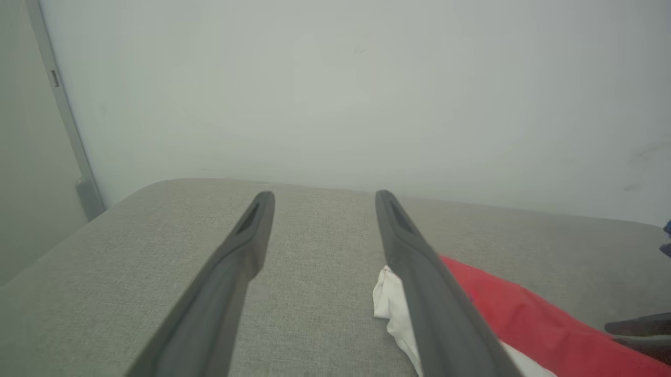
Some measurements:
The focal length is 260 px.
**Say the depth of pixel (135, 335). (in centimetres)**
About 21.4cm.

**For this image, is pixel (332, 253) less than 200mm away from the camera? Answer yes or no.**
No.

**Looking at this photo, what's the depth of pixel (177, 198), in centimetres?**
42.2cm, roughly.

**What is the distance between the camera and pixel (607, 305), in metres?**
Depth: 0.276m.

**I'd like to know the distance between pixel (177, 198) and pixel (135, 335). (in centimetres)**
Around 24.8cm.

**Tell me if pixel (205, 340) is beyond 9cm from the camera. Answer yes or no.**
No.

